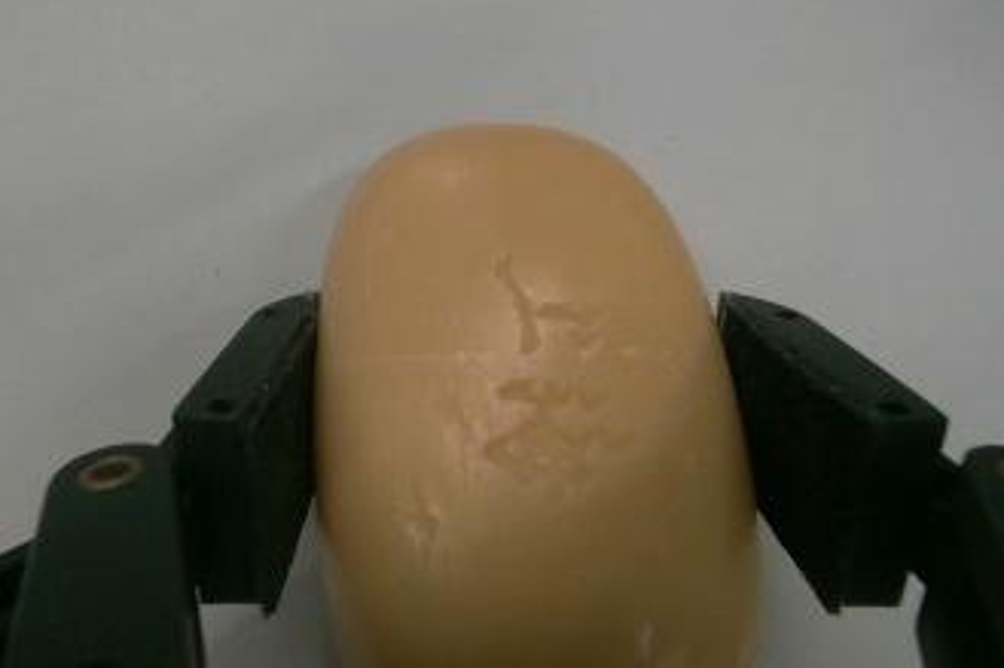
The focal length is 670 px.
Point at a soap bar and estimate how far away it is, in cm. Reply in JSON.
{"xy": [538, 517], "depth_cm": 7.0}
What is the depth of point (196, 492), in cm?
6.8
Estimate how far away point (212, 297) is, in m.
0.12
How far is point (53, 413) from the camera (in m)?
0.11
